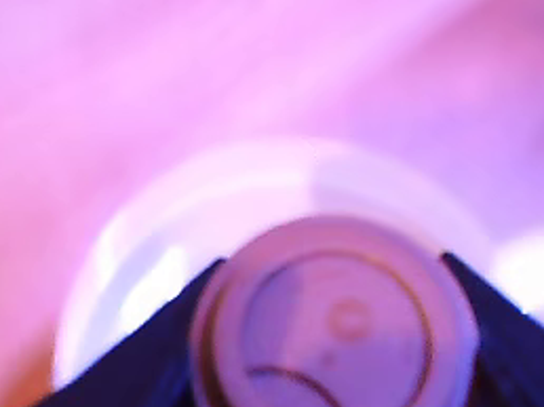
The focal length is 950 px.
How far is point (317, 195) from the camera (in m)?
0.186
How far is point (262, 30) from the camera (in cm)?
29.0
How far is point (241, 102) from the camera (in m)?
0.277
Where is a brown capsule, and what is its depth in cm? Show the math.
Pixel: (334, 359)
Edge pixels: (190, 329), (466, 398)
Apparent size = √((466 − 190)² + (398 − 329)²) = 284 px
Physical size ≈ 3.0 cm
Depth = focal length × physical size / apparent size = 950 × 3.0 / 284 = 10.0 cm
